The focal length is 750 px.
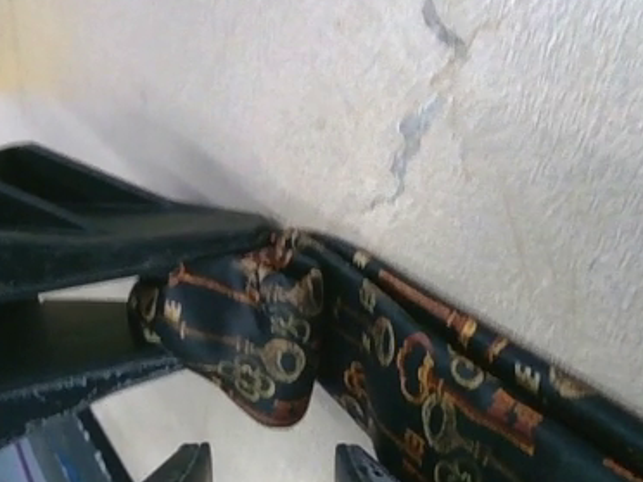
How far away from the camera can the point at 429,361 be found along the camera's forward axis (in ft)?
0.432

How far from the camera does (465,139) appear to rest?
4.92 inches

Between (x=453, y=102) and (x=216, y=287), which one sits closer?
(x=453, y=102)

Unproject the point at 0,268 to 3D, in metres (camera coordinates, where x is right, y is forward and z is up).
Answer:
(-0.068, 0.154, -0.006)

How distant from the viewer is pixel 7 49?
381mm

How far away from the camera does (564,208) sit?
0.111 meters

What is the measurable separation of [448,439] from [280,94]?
84mm

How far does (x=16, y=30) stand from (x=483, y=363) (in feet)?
1.037

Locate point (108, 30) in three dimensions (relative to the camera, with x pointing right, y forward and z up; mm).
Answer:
(-73, 252, 71)

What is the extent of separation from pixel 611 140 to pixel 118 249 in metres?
0.104

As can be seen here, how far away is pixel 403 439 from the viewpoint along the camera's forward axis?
0.462 ft

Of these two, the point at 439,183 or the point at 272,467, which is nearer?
the point at 439,183

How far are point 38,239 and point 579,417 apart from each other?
0.112 meters

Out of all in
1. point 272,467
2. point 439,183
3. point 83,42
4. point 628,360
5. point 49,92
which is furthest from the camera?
point 49,92

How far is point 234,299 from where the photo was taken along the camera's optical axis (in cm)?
15.8

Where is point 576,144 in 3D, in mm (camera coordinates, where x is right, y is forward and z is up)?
(36, 108, 13)

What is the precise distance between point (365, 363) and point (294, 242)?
0.107 ft

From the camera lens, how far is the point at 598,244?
10.8 cm

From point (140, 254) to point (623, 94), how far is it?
104 mm

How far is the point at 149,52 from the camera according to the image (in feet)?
0.745

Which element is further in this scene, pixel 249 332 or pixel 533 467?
pixel 249 332

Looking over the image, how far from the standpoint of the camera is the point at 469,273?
13.1 cm

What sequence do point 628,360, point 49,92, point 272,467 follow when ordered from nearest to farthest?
1. point 628,360
2. point 272,467
3. point 49,92
